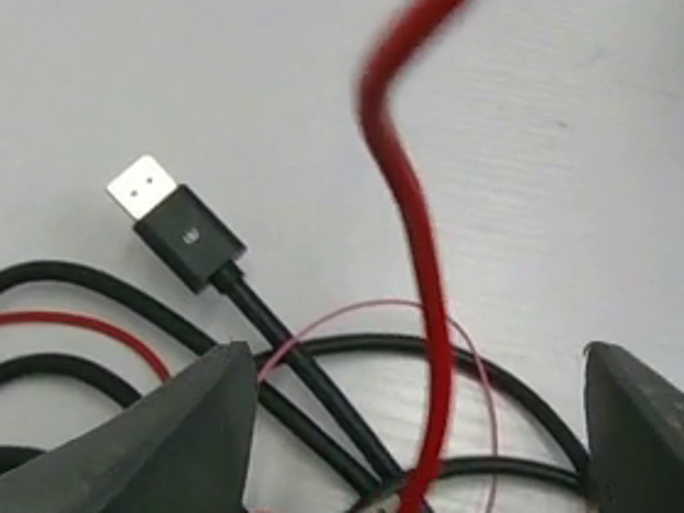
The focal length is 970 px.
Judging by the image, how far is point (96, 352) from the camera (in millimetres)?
295

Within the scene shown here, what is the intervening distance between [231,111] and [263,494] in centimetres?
12.6

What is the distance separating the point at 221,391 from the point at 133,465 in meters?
0.037

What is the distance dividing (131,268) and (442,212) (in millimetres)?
99

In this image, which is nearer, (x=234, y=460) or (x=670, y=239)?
(x=234, y=460)

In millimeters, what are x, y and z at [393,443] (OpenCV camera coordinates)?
(15, 54, 280)

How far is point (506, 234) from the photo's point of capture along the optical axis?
11.98 inches

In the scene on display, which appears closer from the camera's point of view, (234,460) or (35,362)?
(234,460)

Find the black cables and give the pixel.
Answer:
[275, 342]

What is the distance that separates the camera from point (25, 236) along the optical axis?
0.310 meters

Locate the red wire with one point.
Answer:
[415,219]

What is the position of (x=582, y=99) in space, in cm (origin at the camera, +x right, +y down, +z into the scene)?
(8.2, -5.3, 32.2)

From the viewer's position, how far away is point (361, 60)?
1.082 feet

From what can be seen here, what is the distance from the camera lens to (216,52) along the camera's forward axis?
33.3cm

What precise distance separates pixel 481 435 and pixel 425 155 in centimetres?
9.3

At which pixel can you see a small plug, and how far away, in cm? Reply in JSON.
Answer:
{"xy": [182, 222], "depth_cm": 27.5}

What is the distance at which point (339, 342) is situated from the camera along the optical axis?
28.6 cm

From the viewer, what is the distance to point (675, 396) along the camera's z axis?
0.382 ft

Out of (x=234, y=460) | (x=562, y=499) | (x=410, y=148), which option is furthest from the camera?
(x=410, y=148)

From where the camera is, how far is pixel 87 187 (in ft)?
1.035
